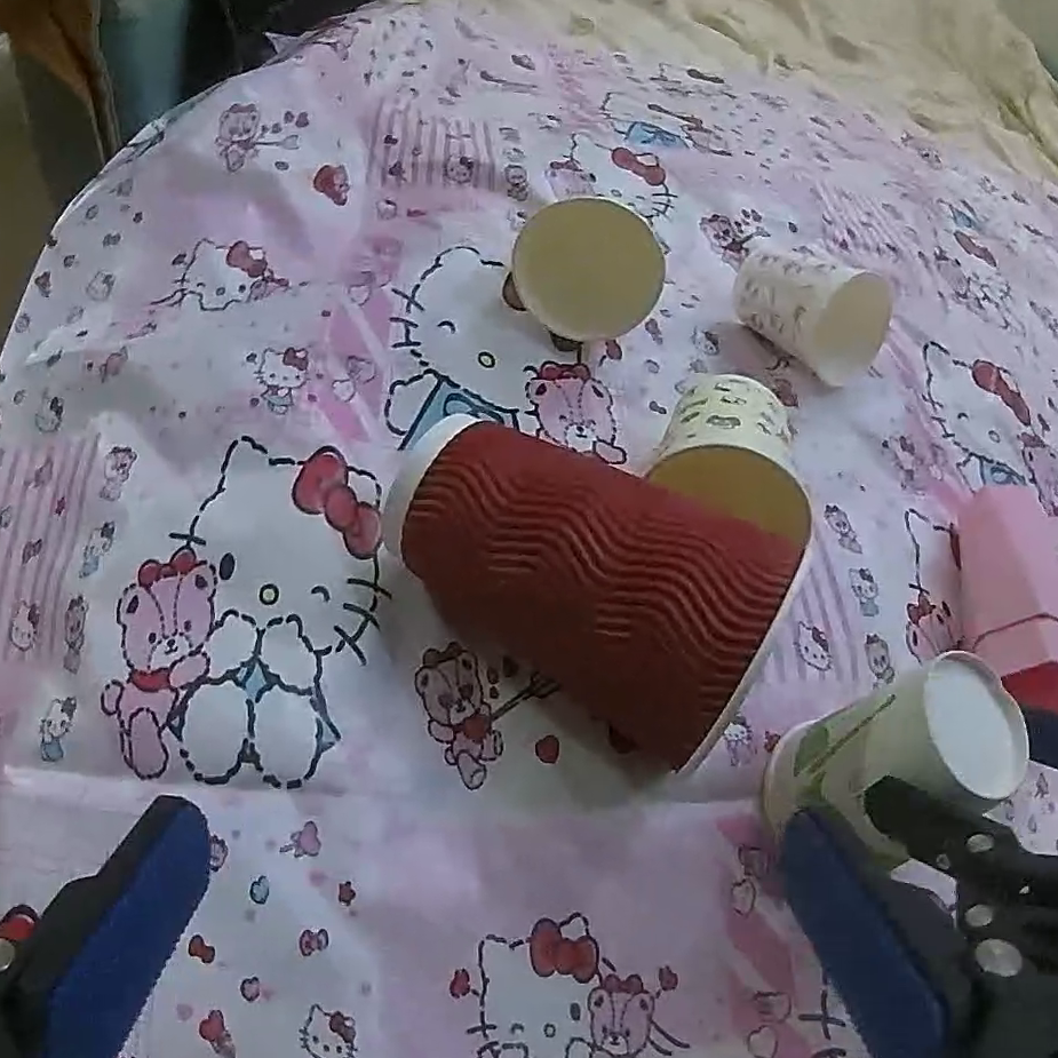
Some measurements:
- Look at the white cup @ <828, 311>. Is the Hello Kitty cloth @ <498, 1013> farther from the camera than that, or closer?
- Closer.
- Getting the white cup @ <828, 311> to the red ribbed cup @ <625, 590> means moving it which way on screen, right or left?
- Left.
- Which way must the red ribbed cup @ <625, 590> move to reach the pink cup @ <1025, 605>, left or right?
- Right.
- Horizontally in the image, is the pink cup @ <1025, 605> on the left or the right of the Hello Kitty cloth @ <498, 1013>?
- Right.
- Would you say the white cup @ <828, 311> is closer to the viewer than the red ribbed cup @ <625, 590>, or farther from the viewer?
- Farther.
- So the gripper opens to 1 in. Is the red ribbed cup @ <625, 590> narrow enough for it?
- No.
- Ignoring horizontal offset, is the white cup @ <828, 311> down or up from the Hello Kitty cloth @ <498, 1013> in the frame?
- Up.
